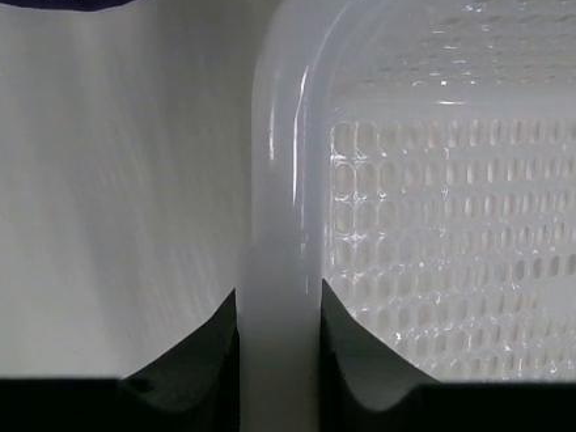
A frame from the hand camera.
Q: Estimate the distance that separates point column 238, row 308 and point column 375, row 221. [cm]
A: roughly 14 cm
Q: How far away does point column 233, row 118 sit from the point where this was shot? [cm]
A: Looks like 24 cm.
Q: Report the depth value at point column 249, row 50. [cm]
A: Roughly 23 cm.
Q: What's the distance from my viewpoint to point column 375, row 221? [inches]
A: 9 in.
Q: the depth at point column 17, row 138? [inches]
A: I'd say 9 in.
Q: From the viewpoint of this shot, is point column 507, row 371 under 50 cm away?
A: Yes
